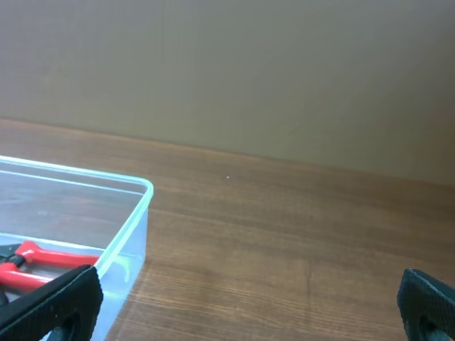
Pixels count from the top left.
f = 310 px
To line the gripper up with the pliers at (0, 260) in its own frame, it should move 9.9 in to the left and 5.5 in down.
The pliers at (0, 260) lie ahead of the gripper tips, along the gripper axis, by 6.6 in.
